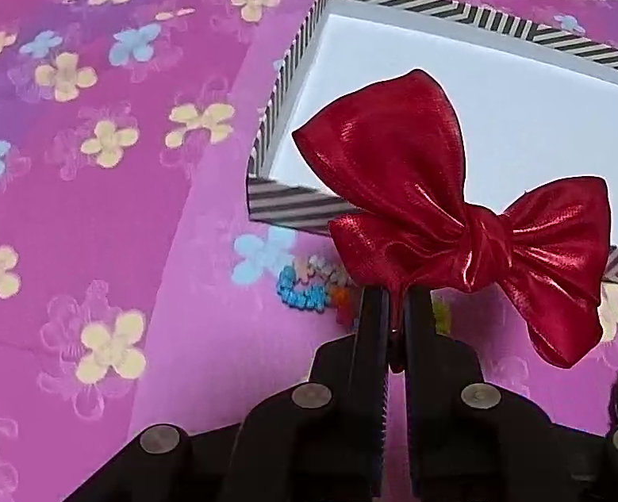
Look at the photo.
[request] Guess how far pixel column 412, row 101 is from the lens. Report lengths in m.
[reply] 0.131 m
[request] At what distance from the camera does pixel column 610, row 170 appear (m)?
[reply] 0.302 m
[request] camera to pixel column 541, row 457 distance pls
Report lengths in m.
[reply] 0.064 m
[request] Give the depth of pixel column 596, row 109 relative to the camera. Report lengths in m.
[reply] 0.338 m
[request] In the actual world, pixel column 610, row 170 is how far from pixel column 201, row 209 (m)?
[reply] 0.281 m
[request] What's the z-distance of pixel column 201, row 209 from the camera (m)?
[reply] 0.264 m
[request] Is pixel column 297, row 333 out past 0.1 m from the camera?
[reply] yep
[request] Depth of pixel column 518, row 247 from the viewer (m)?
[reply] 0.132 m
